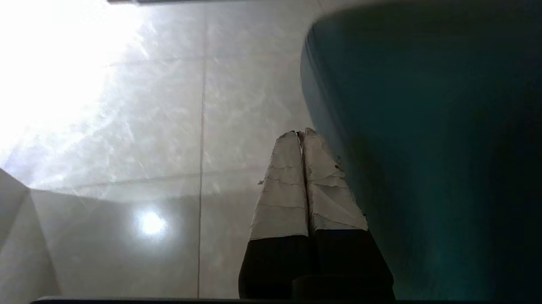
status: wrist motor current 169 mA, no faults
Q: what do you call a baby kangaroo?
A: A joey
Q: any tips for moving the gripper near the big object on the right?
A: Back away slowly to the left first, since the fingertips are right up against its edge.
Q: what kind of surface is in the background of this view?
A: Shiny, pale tiles
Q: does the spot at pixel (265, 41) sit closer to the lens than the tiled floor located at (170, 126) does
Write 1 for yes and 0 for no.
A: 0
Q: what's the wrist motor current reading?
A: 169 mA
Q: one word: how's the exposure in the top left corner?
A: Overexposed
